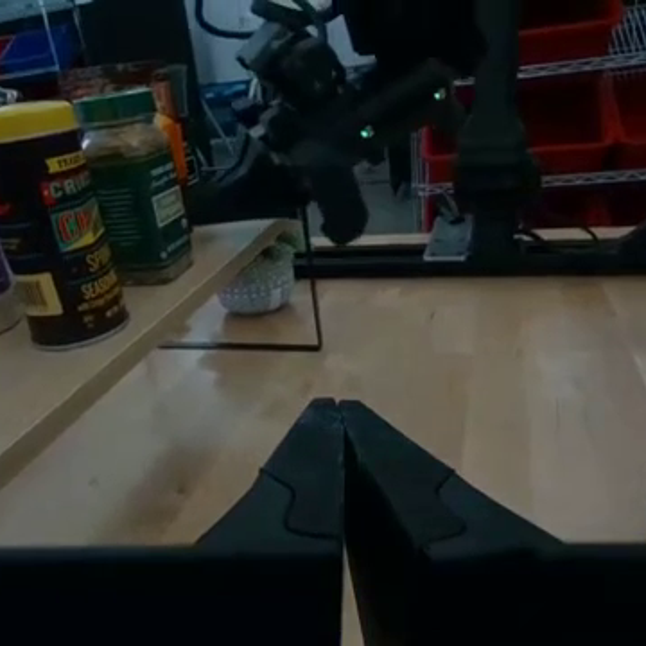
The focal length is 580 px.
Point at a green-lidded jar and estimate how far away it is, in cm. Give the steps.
Pixel: (122, 144)
Opposite edges: (111, 93), (163, 282)
Span in the image = sqrt((163 - 111)^2 + (282 - 93)^2) = 196 px
Actual span: about 10.5 cm
Distance = focal length * actual span / span in the image = 580 * 10.5 / 196 = 31.1 cm
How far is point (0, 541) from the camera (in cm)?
38.0
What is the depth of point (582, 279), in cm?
64.4
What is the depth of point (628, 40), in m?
1.696
